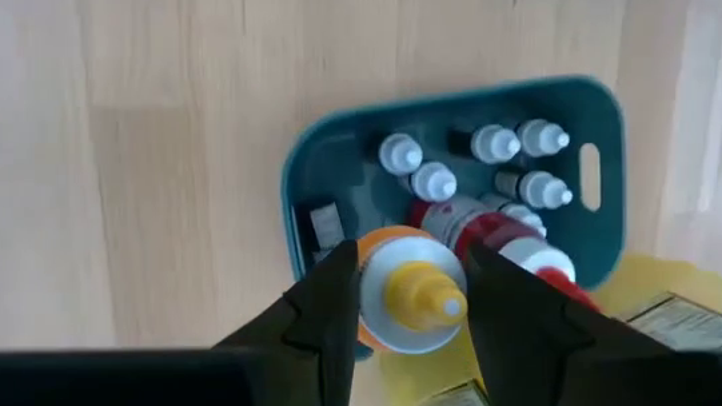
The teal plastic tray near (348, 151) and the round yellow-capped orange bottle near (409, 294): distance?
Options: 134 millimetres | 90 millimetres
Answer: 134 millimetres
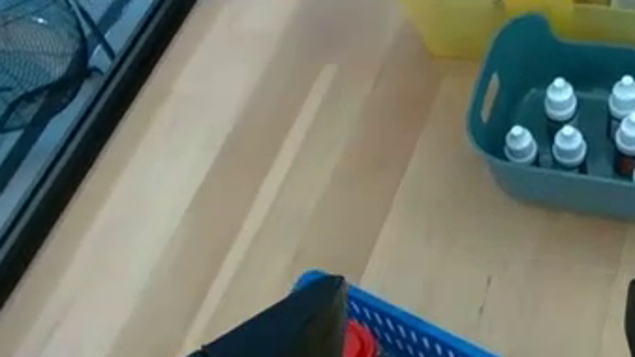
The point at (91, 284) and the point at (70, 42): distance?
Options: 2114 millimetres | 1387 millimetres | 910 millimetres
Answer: 1387 millimetres
